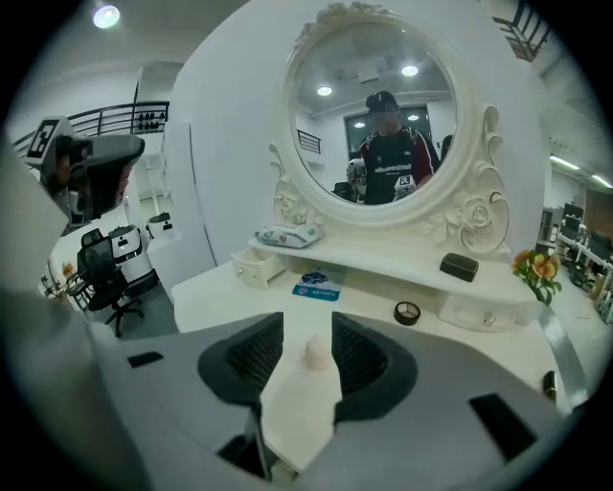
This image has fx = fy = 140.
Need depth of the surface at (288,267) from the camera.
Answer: 43.7 centimeters or so.
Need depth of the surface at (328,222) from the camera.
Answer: 41.5 centimeters or so.
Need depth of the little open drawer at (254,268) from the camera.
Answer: 35.5 centimeters or so.
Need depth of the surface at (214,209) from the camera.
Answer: 100.8 centimeters or so.
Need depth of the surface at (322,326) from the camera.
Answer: 24.6 centimeters or so.
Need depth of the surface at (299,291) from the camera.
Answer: 34.9 centimeters or so.
